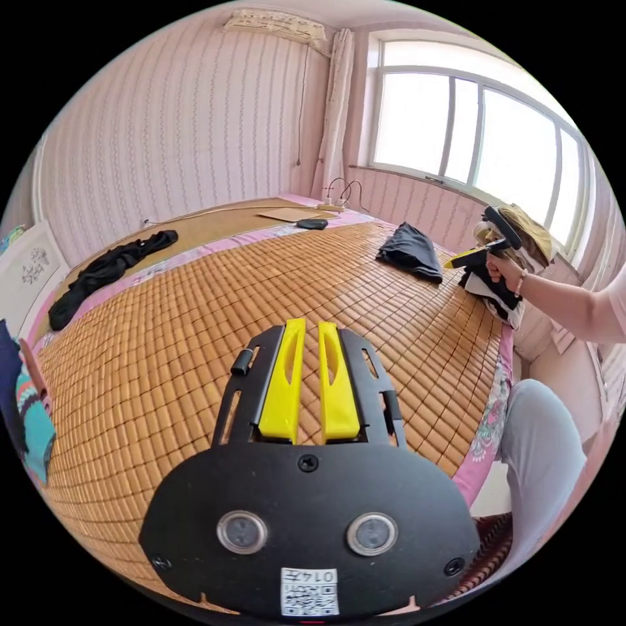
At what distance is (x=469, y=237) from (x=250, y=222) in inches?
66.49

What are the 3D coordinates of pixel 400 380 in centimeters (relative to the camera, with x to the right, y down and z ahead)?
(15.3, 11.0, 30.2)

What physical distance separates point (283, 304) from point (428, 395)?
1.196 feet

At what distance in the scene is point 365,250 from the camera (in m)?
0.71

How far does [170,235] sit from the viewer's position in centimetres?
73.6

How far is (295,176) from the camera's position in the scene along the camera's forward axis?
64.24 inches

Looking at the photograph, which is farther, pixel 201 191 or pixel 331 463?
pixel 201 191

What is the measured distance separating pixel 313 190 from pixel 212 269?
1.90 metres

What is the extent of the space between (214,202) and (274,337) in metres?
1.86

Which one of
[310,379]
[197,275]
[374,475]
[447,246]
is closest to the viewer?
[374,475]

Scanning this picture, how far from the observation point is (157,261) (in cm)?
58.9

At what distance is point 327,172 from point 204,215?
1319 mm

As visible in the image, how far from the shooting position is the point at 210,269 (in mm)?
535

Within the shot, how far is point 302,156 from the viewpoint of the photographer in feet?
4.97

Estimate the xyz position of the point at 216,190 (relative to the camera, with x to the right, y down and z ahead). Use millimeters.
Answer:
(-895, -1156, 1264)

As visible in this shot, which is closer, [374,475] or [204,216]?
[374,475]

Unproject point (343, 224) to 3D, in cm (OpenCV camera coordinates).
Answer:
(16.3, -54.8, 97.3)

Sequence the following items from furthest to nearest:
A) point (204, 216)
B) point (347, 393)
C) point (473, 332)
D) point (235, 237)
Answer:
point (204, 216)
point (235, 237)
point (473, 332)
point (347, 393)

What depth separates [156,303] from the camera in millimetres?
405

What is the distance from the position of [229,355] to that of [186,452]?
0.19m

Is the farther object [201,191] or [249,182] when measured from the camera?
[249,182]

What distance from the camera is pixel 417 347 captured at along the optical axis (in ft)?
1.18

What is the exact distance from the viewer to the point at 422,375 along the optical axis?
308 millimetres
